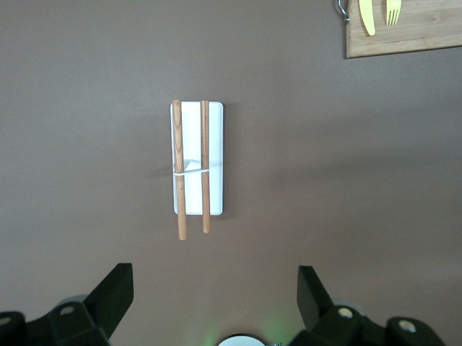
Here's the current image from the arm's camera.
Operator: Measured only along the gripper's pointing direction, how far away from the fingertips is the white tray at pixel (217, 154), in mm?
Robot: I'd say 427 mm.
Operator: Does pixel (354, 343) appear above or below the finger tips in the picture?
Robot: Pixel (354, 343) appears below the finger tips in the picture.
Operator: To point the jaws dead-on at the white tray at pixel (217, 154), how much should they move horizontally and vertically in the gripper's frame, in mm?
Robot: It's 23 mm left and 70 mm up in the gripper's frame.
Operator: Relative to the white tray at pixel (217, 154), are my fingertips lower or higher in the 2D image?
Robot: In the 2D image, the fingertips appear lower than the white tray at pixel (217, 154).
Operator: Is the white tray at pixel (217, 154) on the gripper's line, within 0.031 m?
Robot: nope
